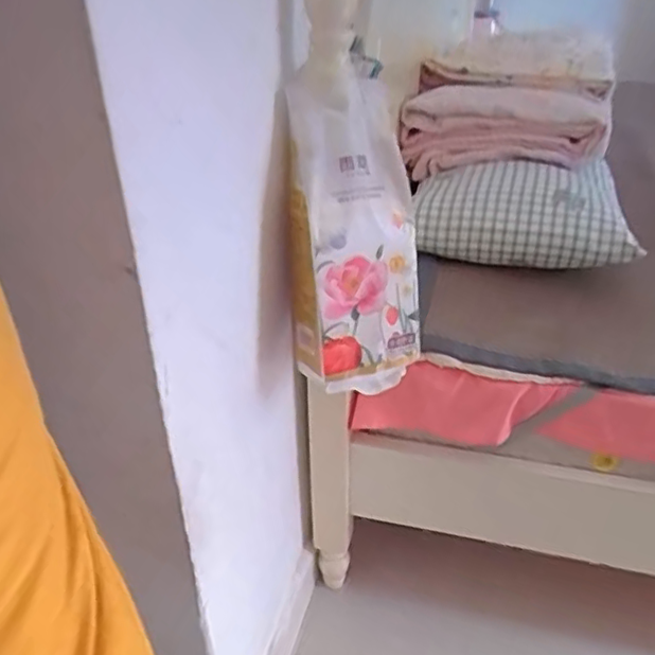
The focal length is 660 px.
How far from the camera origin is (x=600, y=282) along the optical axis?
3.358ft

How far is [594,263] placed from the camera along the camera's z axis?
102.2 cm

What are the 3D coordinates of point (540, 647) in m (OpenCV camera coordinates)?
(0.368, 0.554, 1.150)

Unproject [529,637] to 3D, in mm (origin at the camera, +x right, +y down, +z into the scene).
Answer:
(355, 545, 1166)

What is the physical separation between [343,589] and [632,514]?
56.5 centimetres

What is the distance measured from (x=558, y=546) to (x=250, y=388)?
0.584 meters

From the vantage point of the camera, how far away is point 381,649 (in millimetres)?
1133

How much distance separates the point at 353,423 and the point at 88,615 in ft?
2.572

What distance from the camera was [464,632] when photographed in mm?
1177

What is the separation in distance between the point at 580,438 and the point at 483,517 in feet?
0.731

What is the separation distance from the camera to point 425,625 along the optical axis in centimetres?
118.5

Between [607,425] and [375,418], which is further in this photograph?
[375,418]

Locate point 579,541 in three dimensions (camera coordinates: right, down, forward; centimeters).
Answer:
(38.5, 32.6, 101.4)

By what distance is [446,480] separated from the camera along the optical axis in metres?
1.039

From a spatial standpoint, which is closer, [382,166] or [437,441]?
[382,166]

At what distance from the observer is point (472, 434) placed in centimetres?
96.0

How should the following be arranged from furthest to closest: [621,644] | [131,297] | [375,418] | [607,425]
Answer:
[621,644] → [375,418] → [607,425] → [131,297]

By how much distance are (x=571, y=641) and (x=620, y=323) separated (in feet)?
1.864

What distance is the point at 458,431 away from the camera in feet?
3.168

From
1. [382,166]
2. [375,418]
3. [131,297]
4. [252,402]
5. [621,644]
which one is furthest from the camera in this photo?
[621,644]

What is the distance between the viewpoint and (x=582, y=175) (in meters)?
1.068

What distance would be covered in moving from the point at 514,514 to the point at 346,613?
0.375m

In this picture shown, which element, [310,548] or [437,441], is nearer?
[437,441]
